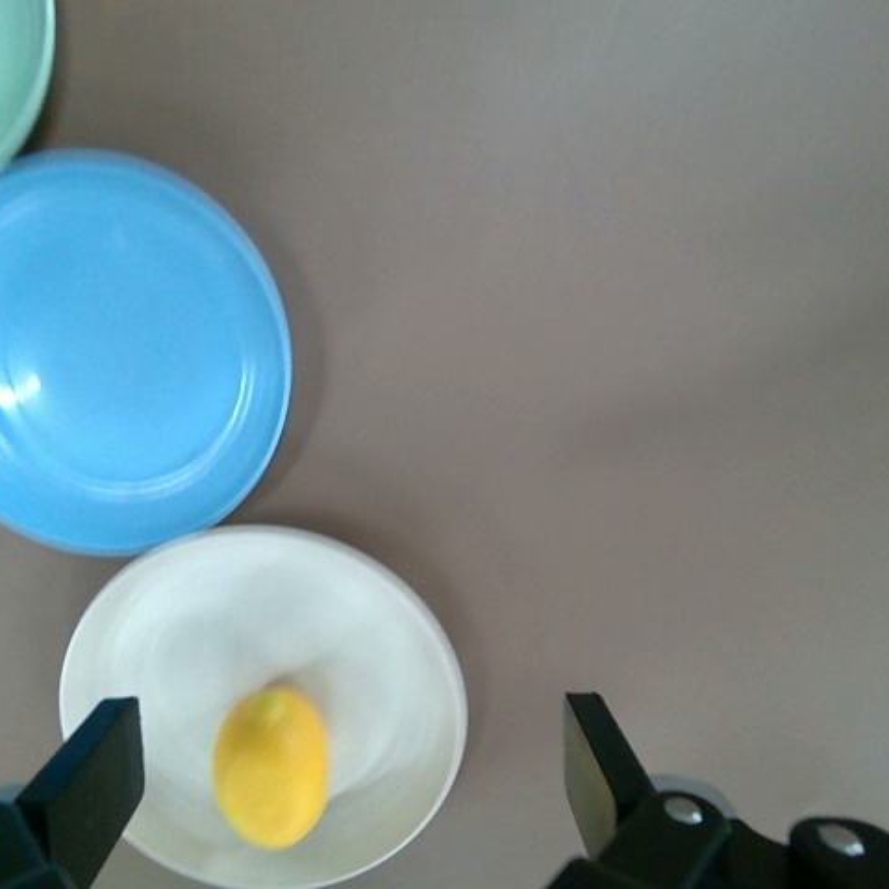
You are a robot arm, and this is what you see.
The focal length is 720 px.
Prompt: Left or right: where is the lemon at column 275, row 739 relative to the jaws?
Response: Left.

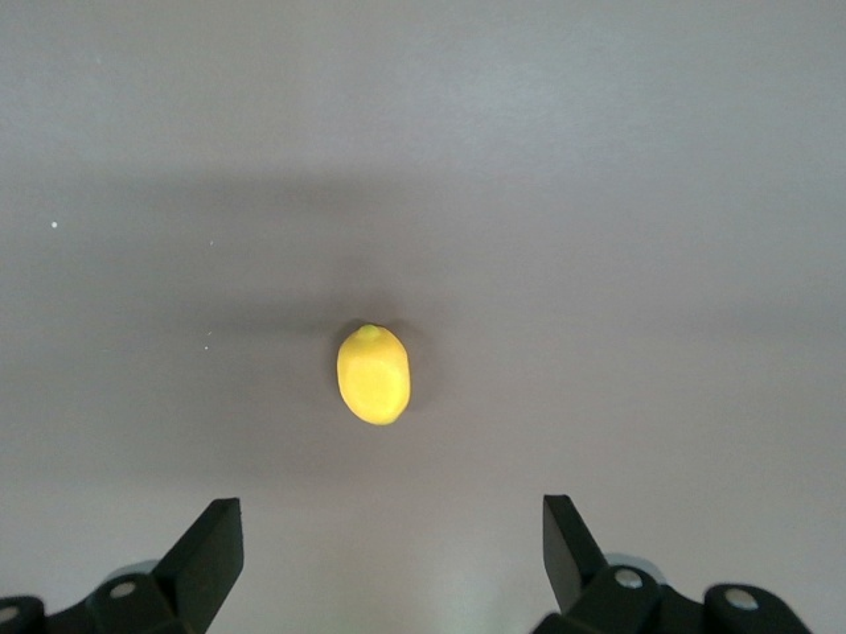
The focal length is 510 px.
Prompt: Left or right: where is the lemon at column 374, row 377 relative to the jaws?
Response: Left.

